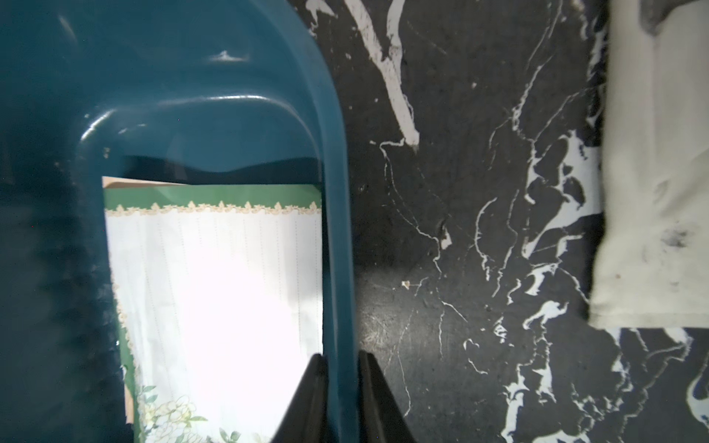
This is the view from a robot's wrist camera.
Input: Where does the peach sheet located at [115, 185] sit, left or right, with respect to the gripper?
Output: left
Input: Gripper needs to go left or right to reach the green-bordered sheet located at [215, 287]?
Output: left
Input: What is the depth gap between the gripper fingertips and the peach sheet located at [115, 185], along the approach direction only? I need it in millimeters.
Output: 50mm
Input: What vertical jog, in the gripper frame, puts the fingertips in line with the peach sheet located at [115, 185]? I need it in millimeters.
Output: up 51mm
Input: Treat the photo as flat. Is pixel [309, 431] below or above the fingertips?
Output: below
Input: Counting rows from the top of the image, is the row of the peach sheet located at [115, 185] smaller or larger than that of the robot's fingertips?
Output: smaller
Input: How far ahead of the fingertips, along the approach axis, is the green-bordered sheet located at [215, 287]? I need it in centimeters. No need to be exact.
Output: 3cm
